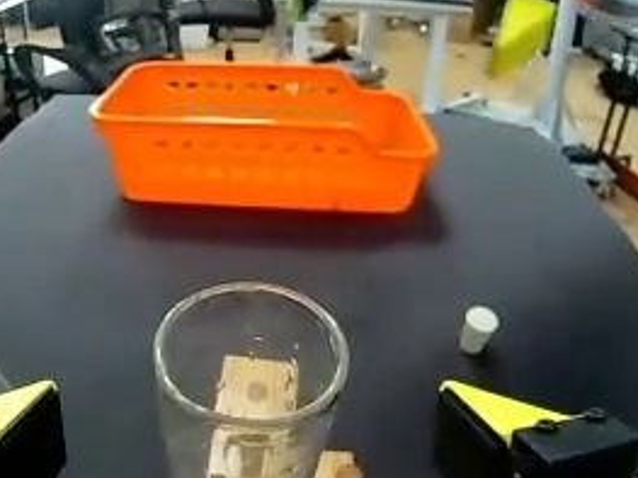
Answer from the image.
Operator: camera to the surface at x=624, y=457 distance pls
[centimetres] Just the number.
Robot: 6.7
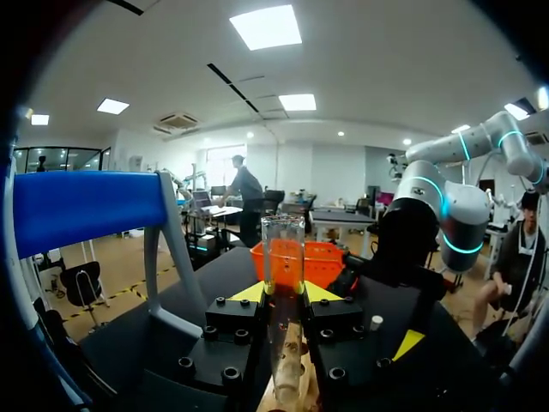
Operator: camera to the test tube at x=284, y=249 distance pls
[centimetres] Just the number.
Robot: 8.6
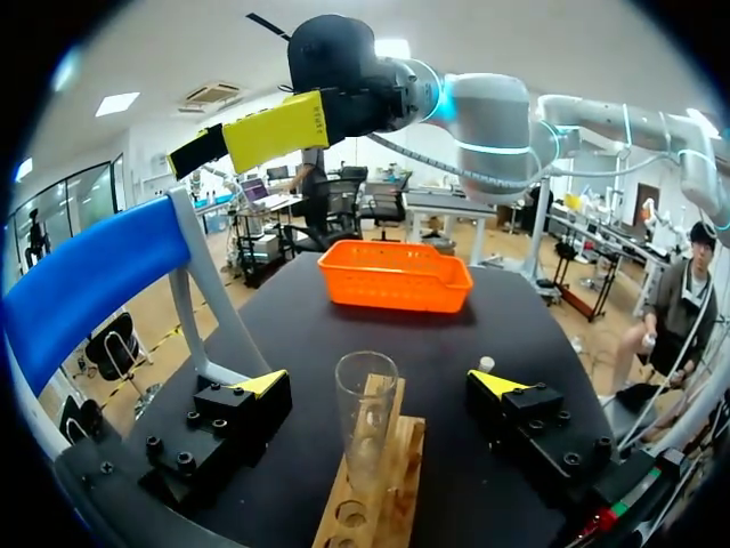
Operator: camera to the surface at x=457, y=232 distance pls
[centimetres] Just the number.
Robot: 368.3
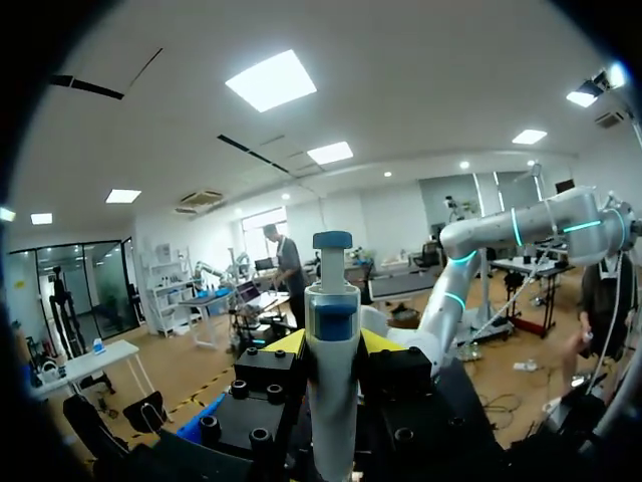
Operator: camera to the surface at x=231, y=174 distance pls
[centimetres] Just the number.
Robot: 297.2
